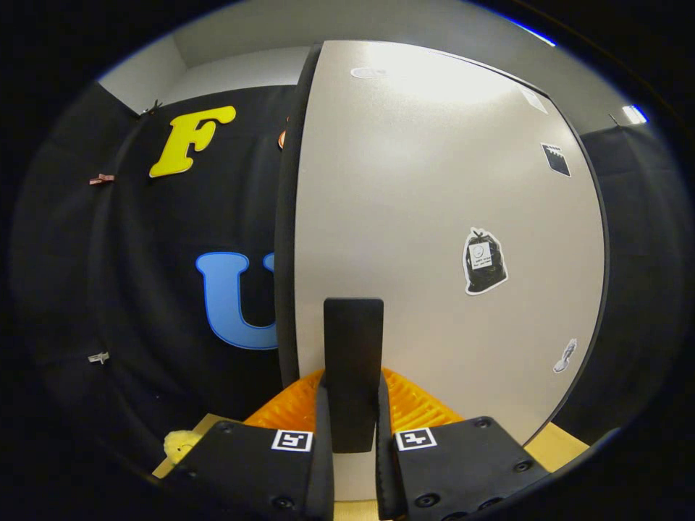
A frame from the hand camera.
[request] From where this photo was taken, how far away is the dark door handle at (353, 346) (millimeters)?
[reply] approx. 112 mm
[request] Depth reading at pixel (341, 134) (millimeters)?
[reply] approx. 152 mm
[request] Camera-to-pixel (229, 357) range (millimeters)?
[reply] approx. 576 mm
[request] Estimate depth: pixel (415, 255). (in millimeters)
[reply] approx. 152 mm
